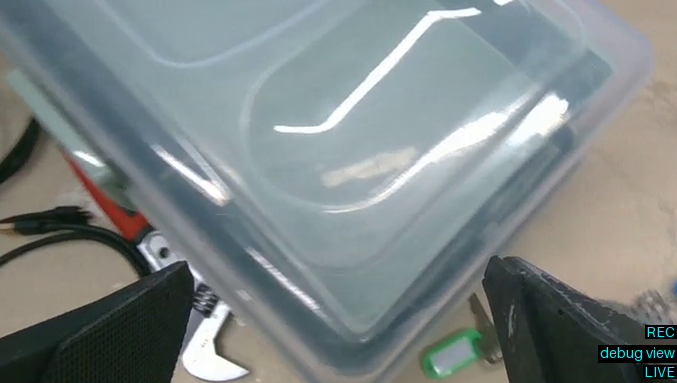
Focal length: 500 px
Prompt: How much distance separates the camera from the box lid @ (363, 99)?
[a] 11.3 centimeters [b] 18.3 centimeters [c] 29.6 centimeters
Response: b

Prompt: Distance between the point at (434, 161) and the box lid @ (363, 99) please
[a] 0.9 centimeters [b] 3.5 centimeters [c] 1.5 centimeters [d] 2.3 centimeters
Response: b

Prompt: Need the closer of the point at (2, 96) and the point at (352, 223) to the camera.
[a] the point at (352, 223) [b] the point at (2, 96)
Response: a

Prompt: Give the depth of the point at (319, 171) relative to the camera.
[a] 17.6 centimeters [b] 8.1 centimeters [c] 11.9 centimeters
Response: a

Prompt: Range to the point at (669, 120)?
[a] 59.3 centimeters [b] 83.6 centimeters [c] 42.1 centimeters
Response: c

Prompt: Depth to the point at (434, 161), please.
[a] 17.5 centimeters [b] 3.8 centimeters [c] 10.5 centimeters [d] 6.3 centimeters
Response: a

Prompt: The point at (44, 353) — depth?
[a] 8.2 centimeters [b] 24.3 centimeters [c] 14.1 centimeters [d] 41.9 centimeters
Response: a

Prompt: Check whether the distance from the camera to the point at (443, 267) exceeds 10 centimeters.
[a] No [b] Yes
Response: b

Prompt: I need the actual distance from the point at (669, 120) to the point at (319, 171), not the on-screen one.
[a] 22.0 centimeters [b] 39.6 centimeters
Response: b

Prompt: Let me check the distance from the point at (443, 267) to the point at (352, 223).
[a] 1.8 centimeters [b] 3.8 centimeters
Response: b

